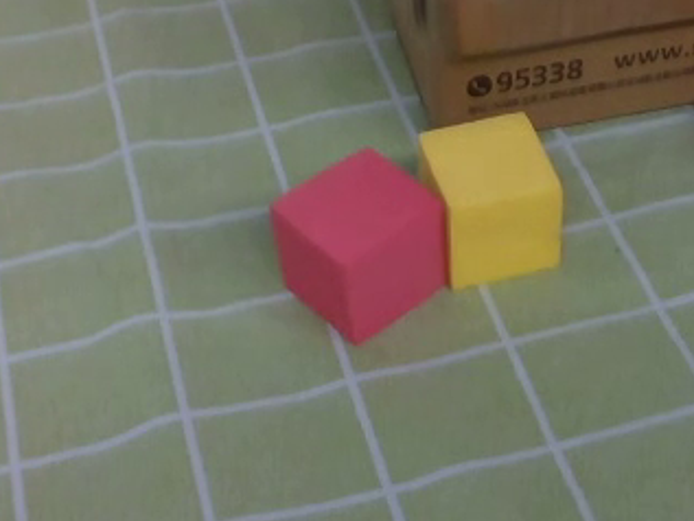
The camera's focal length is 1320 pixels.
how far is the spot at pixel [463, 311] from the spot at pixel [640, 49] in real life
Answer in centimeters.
about 11.5 centimetres

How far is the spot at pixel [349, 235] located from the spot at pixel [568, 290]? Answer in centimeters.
about 7.7 centimetres

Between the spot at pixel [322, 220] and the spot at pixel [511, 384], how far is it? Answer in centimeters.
about 7.4 centimetres

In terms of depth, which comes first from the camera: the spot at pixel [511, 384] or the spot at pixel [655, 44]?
the spot at pixel [511, 384]

